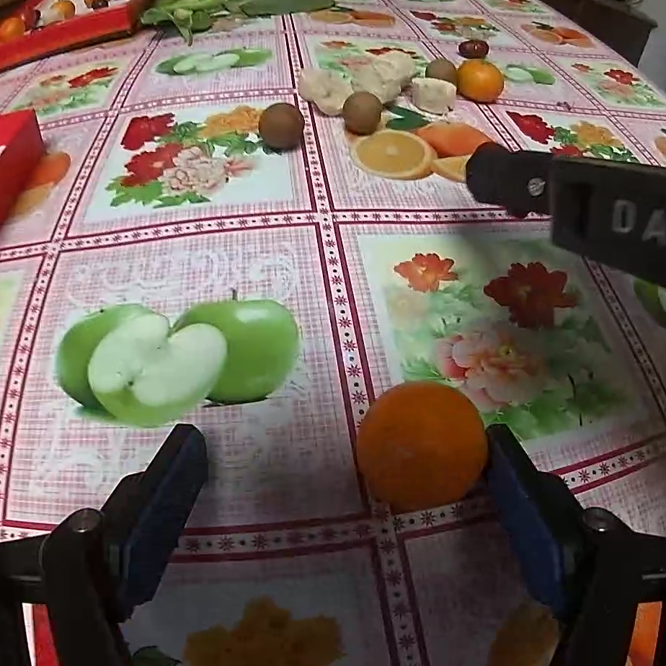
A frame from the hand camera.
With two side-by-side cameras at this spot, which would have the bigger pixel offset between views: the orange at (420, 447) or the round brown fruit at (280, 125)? The orange.
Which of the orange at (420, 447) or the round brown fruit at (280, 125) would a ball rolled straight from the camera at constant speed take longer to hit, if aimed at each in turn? The round brown fruit.
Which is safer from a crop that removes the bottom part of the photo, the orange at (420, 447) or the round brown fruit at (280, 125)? The round brown fruit.
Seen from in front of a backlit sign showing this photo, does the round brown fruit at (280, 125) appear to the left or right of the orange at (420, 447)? Left.
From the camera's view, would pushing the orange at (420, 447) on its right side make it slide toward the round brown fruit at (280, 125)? Yes.
